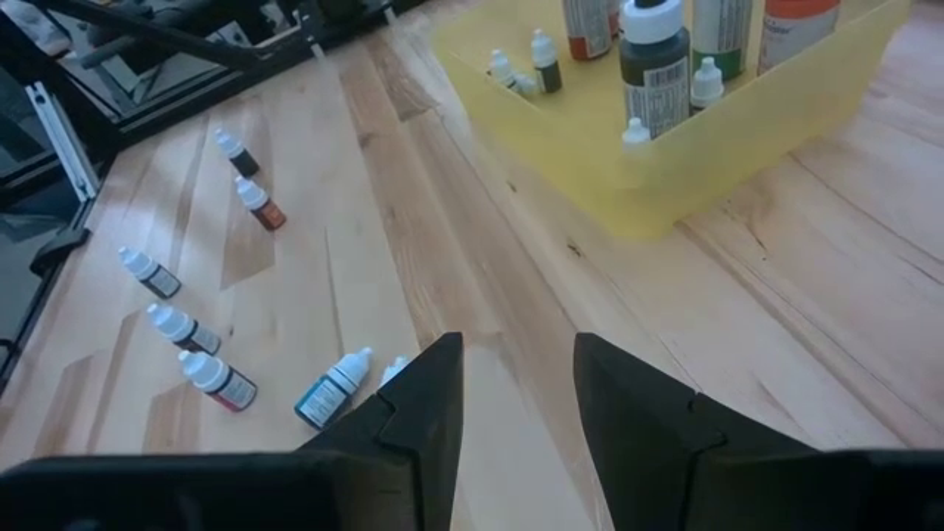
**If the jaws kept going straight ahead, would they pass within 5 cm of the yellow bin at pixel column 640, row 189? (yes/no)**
no

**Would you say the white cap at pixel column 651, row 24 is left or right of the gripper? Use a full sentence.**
From the hand's current position, the white cap at pixel column 651, row 24 is to the right.

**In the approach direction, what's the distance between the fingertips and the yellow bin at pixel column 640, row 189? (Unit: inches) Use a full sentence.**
Looking down the gripper's axis, the fingertips are behind the yellow bin at pixel column 640, row 189 by 5.2 in.

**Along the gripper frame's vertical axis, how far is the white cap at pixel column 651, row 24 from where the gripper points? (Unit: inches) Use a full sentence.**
In the gripper's frame, the vertical correction needed to align with the white cap at pixel column 651, row 24 is 3.4 in up.

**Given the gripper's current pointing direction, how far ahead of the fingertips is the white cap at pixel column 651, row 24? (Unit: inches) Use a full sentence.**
The approach depth from the fingertips to the white cap at pixel column 651, row 24 is about 6.7 in.

